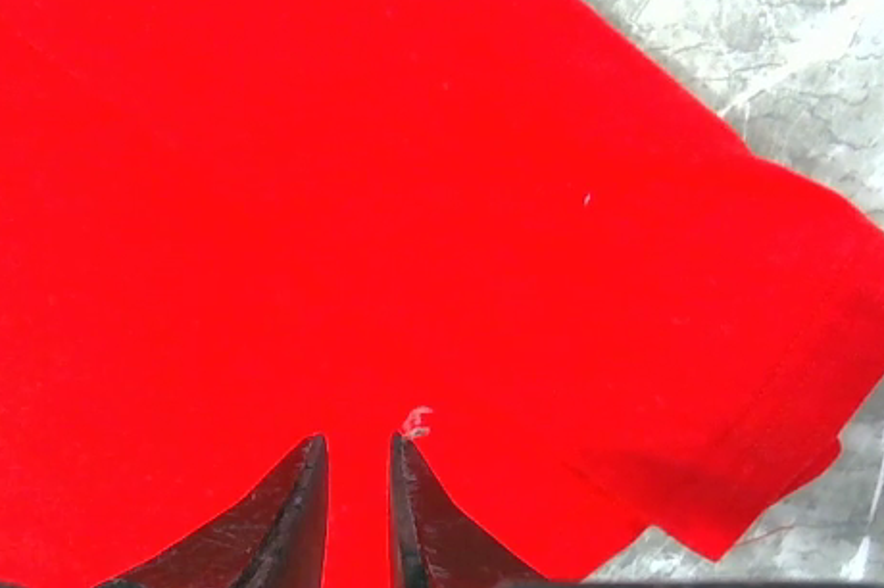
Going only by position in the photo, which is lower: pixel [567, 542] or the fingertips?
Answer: Pixel [567, 542] is lower in the photo.
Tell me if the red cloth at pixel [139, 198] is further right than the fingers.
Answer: no
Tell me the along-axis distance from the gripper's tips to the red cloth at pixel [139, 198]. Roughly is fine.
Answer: That'd be 10 cm.
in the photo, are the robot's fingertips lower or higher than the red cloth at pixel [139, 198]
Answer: The robot's fingertips are lower in the photo.
